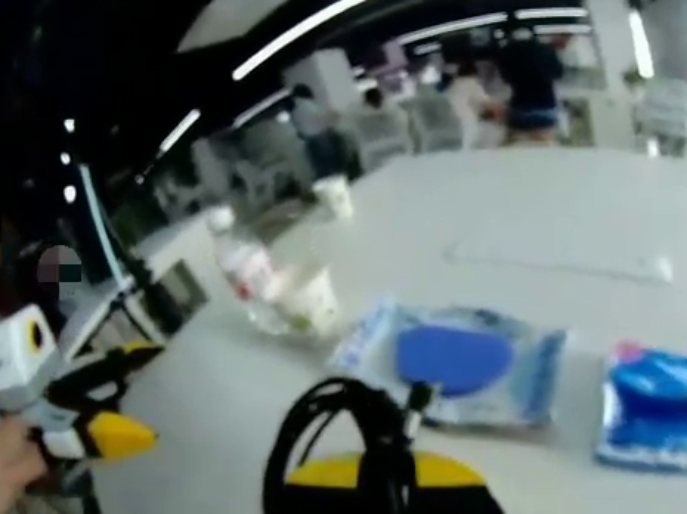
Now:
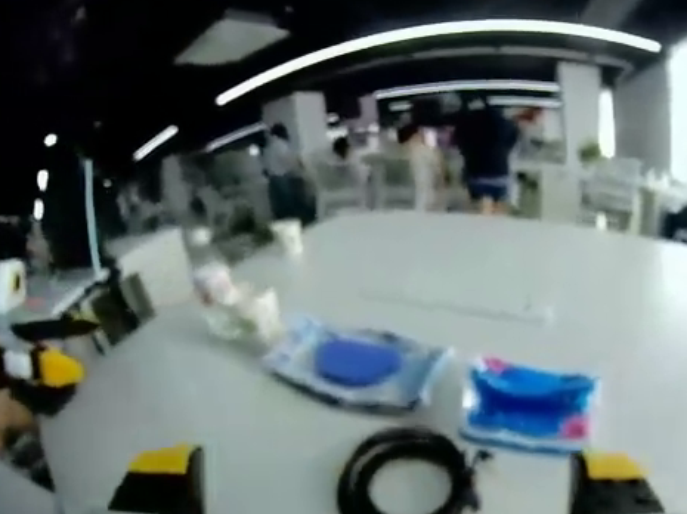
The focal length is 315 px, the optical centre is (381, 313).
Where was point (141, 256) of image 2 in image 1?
[179, 246]
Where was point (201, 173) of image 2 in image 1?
[233, 149]
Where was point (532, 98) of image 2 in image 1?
[561, 25]
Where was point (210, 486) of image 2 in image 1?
out of view
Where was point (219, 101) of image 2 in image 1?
[236, 76]
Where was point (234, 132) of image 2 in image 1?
[259, 103]
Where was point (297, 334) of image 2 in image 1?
[365, 325]
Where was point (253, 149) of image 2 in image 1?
[282, 116]
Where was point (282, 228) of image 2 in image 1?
[327, 187]
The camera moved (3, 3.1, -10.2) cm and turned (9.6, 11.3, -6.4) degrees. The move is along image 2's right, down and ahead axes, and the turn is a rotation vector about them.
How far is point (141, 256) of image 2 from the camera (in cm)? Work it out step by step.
Same point in image 1: (179, 246)
Lens distortion: too large to triangulate
Depth ≈ 145.6 cm
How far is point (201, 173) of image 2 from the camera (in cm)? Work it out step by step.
Same point in image 1: (233, 149)
Lens distortion: too large to triangulate
Depth ≈ 419.6 cm
